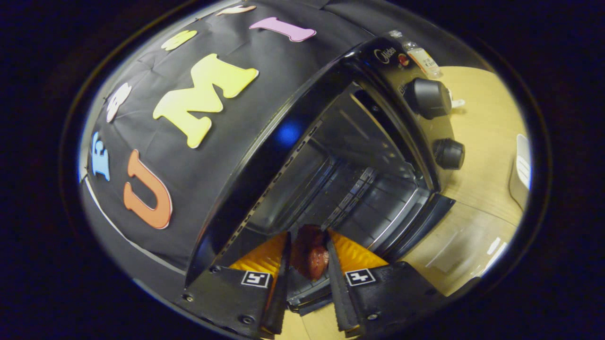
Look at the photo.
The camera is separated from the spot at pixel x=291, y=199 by 0.307 m.
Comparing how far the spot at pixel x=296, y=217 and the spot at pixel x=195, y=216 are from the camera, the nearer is the spot at pixel x=296, y=217.
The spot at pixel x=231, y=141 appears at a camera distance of 0.419 m.
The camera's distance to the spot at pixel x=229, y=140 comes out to 0.416 m.
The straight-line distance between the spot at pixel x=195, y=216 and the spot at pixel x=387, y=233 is 0.554 m.
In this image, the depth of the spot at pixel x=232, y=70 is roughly 0.366 m.
